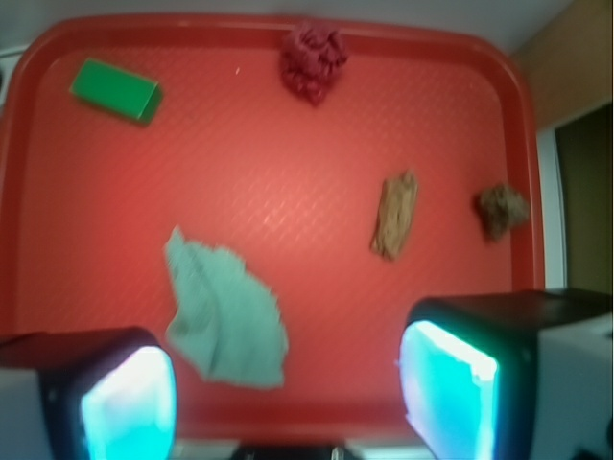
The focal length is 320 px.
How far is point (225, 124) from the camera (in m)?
0.234
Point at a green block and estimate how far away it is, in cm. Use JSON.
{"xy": [116, 91], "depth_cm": 22.1}
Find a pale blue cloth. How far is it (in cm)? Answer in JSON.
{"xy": [225, 312], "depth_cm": 21.0}
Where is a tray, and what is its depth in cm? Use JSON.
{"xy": [287, 191], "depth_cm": 23.3}
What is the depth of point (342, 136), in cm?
23.9
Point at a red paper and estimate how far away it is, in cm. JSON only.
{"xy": [313, 60], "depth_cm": 20.6}
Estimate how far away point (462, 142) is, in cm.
24.6
